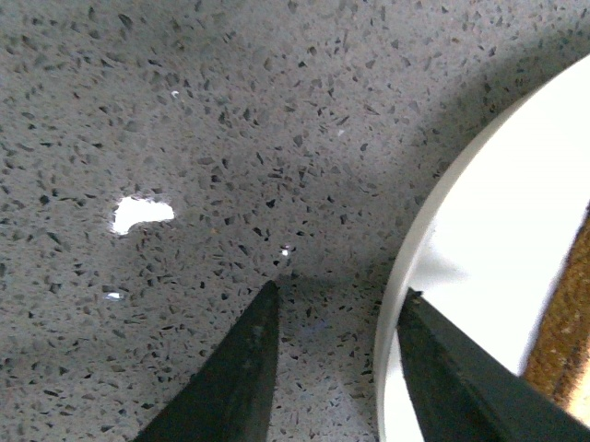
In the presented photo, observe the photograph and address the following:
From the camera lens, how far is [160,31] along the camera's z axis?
0.271ft

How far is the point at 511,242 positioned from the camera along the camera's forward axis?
11.0 centimetres

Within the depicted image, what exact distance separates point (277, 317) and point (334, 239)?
2.6 centimetres

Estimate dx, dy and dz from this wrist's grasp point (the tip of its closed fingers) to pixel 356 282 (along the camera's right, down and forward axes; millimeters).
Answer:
(7, -2, 4)

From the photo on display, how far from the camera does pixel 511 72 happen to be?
4.12 inches

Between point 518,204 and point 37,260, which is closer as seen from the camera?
point 37,260

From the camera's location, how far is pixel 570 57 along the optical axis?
0.108 m

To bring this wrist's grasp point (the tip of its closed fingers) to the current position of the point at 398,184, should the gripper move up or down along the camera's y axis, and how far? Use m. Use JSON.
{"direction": "up", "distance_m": 0.030}

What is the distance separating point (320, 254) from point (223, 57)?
5.5cm

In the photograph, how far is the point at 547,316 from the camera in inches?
4.75

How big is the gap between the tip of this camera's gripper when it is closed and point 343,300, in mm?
6

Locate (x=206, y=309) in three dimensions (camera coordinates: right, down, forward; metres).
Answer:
(-0.023, 0.022, 0.097)

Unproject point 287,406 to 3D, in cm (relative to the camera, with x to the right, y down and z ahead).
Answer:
(-0.2, 5.3, 10.8)

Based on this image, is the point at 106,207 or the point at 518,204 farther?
the point at 518,204

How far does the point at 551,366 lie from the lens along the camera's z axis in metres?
0.123

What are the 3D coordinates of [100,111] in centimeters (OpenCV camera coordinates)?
(-4.4, -2.6, 8.3)

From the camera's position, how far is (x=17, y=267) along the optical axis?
0.279 feet

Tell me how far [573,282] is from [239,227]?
0.109m

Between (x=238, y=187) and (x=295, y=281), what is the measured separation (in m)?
0.030

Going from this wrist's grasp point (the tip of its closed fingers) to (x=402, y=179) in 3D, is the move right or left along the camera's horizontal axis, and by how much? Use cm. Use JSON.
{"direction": "right", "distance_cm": 2.0}

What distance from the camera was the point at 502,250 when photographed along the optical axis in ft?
0.360

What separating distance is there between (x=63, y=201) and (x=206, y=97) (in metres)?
0.041

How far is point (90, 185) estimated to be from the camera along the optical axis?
0.085 m
